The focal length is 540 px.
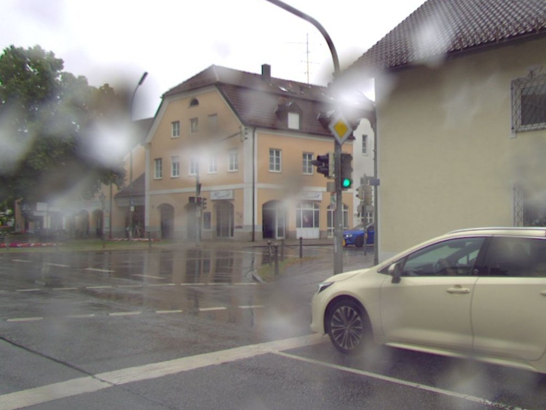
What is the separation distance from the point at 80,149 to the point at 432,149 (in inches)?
1111

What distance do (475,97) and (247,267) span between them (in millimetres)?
25500

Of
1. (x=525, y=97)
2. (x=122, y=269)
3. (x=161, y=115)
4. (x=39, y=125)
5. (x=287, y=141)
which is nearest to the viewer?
(x=525, y=97)

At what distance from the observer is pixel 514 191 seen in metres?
14.2

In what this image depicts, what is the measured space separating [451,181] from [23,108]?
107 feet

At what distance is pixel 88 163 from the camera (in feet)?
130

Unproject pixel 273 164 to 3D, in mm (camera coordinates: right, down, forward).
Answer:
(123, -2898, 39696)

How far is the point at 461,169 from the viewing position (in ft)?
50.4

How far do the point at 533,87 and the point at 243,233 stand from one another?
86.7ft

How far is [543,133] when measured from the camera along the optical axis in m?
13.6

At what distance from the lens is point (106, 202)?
168 ft

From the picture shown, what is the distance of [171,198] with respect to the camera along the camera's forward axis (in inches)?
1748

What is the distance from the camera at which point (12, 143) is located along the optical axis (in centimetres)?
3631

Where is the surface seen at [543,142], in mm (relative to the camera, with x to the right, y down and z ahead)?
(7091, -1598, 13538)

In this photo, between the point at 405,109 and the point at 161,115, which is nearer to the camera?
the point at 405,109

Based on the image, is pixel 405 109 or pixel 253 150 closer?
pixel 405 109

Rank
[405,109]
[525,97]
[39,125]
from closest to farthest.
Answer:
[525,97] < [405,109] < [39,125]

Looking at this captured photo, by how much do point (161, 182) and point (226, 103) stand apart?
9414 millimetres

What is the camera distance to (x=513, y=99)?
558 inches

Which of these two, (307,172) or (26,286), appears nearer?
(26,286)

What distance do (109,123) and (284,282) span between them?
3075 centimetres

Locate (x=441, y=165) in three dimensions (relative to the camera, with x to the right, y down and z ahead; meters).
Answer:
(5.09, -1.14, 15.88)

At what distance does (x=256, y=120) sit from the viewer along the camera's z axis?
39.7 metres
